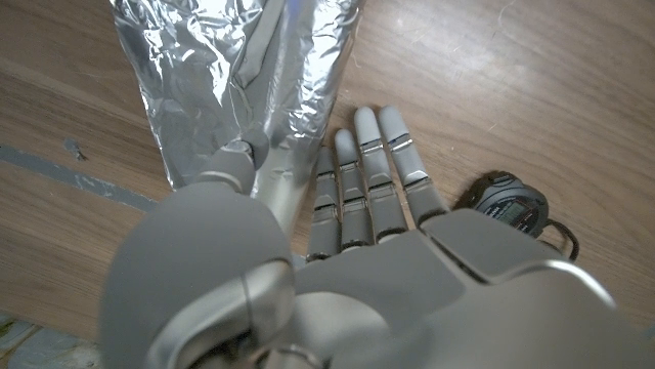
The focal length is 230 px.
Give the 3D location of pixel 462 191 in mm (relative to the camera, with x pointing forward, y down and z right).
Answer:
(197, 1, 121)

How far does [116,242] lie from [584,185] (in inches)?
17.62

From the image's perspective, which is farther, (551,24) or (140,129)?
(140,129)

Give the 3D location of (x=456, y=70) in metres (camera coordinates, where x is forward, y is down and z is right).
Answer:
(0.160, -0.077, 0.094)

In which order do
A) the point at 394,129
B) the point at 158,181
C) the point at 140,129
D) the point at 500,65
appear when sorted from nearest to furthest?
1. the point at 394,129
2. the point at 500,65
3. the point at 140,129
4. the point at 158,181

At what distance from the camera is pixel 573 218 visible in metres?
0.201

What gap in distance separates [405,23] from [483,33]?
0.169ft

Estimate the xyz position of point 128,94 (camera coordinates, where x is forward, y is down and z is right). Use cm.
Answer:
(17.9, -6.9, -15.2)

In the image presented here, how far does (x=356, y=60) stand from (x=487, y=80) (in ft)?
0.307

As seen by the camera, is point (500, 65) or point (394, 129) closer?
point (394, 129)

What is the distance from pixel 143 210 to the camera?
22.6cm

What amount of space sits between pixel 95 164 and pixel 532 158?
0.375 meters

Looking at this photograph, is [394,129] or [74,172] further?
[74,172]

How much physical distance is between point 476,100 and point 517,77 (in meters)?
0.027

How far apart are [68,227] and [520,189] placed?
42.9 centimetres

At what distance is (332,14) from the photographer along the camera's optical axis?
0.111 m

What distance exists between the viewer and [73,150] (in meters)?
0.203

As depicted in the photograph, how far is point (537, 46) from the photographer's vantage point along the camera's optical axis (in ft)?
0.495

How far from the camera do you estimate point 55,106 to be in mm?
186

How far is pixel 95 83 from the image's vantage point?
177 millimetres

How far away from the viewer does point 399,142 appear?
13.0 cm

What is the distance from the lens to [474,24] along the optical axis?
0.148 metres

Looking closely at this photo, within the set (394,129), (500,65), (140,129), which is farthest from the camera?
(140,129)
